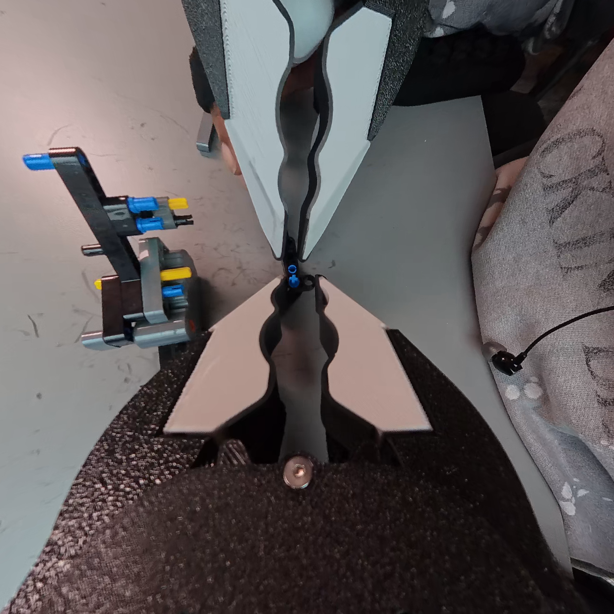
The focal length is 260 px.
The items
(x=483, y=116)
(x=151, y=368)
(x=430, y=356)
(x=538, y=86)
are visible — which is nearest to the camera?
(x=151, y=368)

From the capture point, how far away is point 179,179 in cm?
17.2

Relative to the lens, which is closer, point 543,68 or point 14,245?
point 14,245

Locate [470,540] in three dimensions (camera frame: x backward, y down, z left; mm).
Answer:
(-43, 39, -27)

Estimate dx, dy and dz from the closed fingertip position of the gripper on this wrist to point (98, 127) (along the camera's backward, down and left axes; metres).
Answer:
(-0.021, -0.107, 0.140)

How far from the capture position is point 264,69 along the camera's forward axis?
100mm

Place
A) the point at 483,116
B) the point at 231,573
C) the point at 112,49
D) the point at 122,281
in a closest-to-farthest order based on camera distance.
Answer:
the point at 231,573, the point at 122,281, the point at 112,49, the point at 483,116

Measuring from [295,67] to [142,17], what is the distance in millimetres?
162

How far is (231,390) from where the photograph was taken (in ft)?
0.24

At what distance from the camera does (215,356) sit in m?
0.08

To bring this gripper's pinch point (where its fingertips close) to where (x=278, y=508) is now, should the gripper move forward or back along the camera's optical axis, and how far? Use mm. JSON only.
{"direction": "back", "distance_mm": 106}

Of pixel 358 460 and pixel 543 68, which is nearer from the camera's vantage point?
pixel 358 460

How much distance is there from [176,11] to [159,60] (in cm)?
5.4

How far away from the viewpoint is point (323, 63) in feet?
0.34

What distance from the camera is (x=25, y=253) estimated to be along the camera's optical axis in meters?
0.15

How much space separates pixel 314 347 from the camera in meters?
0.16

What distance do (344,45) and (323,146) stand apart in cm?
3.5

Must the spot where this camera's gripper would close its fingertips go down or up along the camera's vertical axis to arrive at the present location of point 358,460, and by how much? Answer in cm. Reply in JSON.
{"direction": "down", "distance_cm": 4.9}

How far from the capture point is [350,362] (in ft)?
0.27

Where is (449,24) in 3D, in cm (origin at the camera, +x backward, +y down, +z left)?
(-20.0, -22.0, -11.0)

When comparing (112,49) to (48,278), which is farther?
(112,49)

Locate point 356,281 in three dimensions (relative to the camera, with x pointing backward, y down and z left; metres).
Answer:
(-0.172, -0.017, -0.033)

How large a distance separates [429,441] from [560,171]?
0.610ft

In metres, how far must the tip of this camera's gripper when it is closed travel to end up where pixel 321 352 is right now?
0.04

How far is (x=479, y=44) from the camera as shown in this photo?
8.43 inches

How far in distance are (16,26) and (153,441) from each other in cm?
31.2

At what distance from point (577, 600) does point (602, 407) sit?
124 millimetres
